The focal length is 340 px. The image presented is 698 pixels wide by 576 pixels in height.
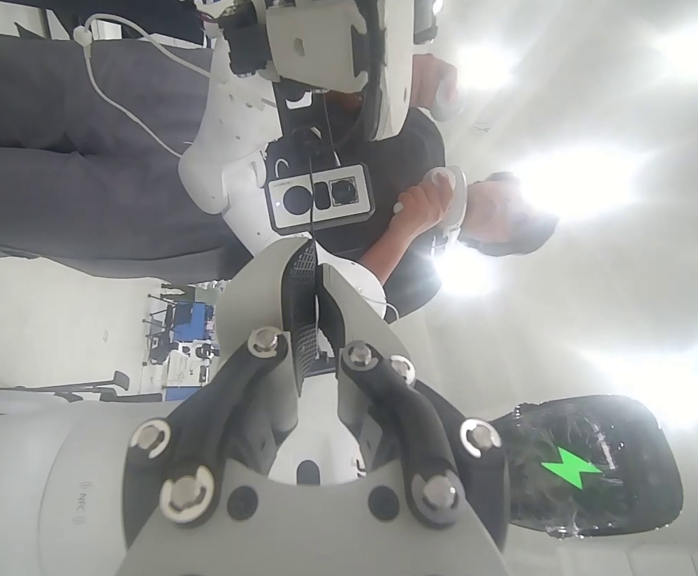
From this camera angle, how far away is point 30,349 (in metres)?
1.816

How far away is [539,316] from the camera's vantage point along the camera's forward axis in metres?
4.524

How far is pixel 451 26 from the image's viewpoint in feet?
16.177

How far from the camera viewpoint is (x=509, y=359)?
4735mm

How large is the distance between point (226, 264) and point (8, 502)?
0.458 m

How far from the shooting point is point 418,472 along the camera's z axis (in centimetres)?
6.4

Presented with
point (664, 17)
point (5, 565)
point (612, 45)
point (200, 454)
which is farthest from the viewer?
point (612, 45)

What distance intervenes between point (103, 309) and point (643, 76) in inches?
231.16

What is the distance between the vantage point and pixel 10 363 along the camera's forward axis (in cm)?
163.0

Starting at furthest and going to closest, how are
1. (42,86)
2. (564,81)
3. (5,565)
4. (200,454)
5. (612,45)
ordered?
(564,81)
(612,45)
(42,86)
(5,565)
(200,454)

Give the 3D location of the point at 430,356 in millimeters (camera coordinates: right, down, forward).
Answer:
(1281, 1078, 5474)

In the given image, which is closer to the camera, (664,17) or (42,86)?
(42,86)

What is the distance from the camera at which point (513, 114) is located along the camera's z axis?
4.610 metres

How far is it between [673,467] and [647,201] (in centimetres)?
440.2

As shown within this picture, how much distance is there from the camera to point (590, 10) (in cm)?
361.3

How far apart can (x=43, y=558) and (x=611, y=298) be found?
4.925 metres

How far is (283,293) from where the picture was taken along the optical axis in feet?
0.355

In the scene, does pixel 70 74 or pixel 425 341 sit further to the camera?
pixel 425 341

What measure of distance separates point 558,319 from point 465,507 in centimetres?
504.7

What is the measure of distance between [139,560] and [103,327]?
362.0cm

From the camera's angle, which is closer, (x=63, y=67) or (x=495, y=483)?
(x=495, y=483)

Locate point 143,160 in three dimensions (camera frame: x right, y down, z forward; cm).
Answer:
(-36.8, -22.8, 55.3)

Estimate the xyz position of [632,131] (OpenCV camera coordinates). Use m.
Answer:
(3.058, -1.681, 3.583)
